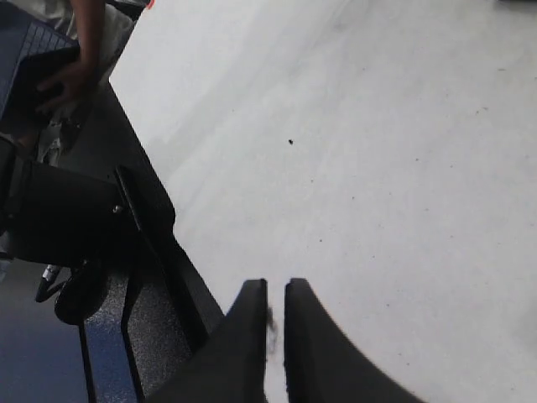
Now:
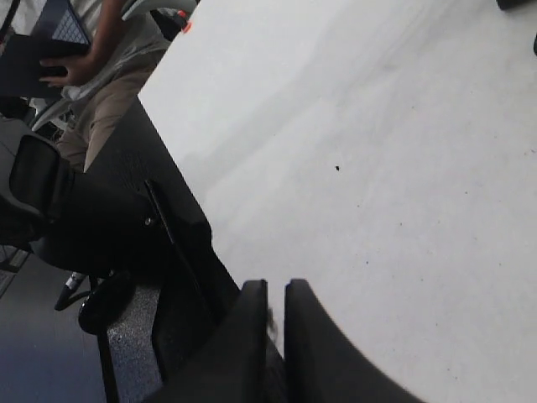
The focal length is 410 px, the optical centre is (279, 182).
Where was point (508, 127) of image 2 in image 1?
[460, 83]
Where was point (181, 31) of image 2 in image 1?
[146, 7]
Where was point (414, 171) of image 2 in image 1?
[366, 139]
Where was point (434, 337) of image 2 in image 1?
[383, 318]
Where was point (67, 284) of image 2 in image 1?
[44, 276]
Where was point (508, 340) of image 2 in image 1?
[458, 319]
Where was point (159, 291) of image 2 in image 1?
[127, 279]
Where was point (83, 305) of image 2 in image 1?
[58, 297]
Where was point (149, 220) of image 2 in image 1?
[117, 207]
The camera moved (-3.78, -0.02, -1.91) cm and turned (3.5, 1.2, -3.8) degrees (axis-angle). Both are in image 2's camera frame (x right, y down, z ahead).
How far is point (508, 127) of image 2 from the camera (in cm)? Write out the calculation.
Same point in image 1: (460, 83)
Lens distortion: small
Corrected for the turn = (460, 83) rotated by (-3.5, -1.2, 3.8) degrees = (453, 122)
Disparity in x = 453 - 508 = -55 px
Pixels from centre = 453 - 279 = 174 px
Depth = (focal length * move right - pixels from centre * move ahead) / disparity = (410 * (-3.78) - 174 * (-1.91)) / (-55) = (-1549.8 - (-332.34)) / (-55) = -1217.46 / (-55) = 22.1 cm
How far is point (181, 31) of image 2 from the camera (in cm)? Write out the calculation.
Same point in image 1: (146, 7)
Lens distortion: small
Corrected for the turn = (146, 7) rotated by (-3.5, -1.2, 3.8) degrees = (151, 26)
Disparity in x = 151 - 181 = -30 px
Pixels from centre = 151 - 279 = -128 px
Depth = (focal length * move right - pixels from centre * move ahead) / disparity = (410 * (-3.78) - (-128) * (-1.91)) / (-30) = (-1549.8 - 244.48) / (-30) = -1794.28 / (-30) = 59.8 cm
